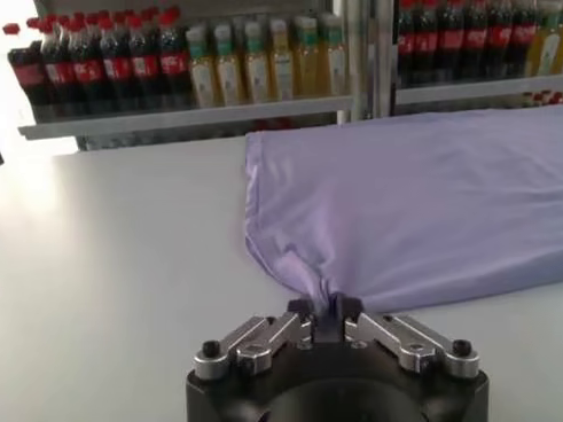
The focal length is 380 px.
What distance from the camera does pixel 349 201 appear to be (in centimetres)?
35.3

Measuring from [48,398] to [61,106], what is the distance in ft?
3.34

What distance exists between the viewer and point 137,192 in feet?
1.34

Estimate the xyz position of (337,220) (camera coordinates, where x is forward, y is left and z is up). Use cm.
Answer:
(32.5, -4.9, -0.8)

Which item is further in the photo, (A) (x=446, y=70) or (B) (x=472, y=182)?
(A) (x=446, y=70)

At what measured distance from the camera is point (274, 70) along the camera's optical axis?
3.345 ft

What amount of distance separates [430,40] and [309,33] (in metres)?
0.34

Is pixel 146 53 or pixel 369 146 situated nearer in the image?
pixel 369 146

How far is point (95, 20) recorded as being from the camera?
41.27 inches

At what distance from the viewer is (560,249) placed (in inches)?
9.92

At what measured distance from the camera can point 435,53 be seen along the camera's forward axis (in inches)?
41.24

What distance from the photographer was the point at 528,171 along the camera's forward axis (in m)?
0.38

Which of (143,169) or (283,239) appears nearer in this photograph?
(283,239)

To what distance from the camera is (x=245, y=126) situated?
126.6 cm

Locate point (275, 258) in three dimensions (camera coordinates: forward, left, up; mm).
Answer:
(284, 4, -36)

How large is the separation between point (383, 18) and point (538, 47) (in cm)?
53.6

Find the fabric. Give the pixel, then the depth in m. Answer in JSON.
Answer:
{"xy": [450, 195], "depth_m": 0.349}

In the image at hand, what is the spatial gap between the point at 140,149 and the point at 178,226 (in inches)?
9.21
